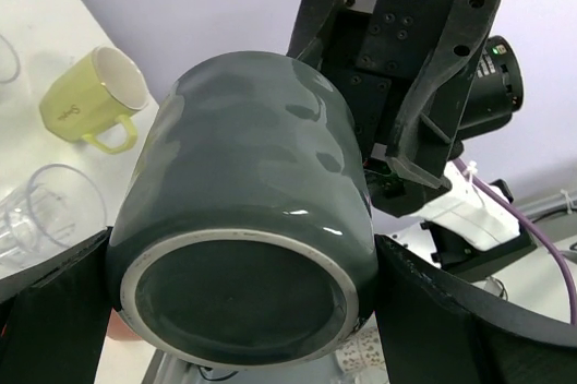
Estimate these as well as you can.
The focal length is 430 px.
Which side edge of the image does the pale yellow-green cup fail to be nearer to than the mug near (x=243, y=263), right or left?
right
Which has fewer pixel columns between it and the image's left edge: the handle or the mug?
the handle
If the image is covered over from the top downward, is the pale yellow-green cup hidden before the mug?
yes
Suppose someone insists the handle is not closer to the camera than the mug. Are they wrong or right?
right
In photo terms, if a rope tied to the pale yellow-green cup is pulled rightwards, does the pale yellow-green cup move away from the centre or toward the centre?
toward the centre
